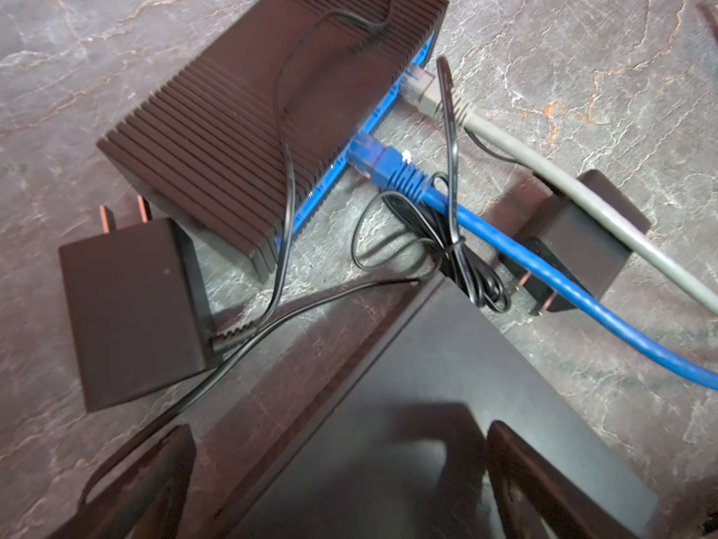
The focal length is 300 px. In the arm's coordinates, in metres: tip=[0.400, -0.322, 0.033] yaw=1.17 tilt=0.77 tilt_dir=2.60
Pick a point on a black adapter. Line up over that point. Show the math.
Black adapter: at (134, 285)
Going straight down, the gripper lands at: (336, 443)
Gap right in the image ≈ -0.063 m
Gap up in the image ≈ 0.044 m
Image right, in the arm's axes = (cos(yaw), sin(yaw)) = (cos(1.17), sin(1.17)) = (0.390, 0.921)
Image up, in the arm's axes = (-sin(yaw), cos(yaw)) = (-0.921, 0.390)
Move = gap right × image right + gap up × image up = -0.063 × (0.390, 0.921) + 0.044 × (-0.921, 0.390) = (-0.065, -0.041) m
Target = tip + move = (0.400, -0.322) + (-0.065, -0.041) = (0.335, -0.363) m
Distance to move = √((-0.065)² + (-0.041)²) = 0.077 m
Lined up before the move (within 0.02 m)? 0.077 ≥ 0.02, so no
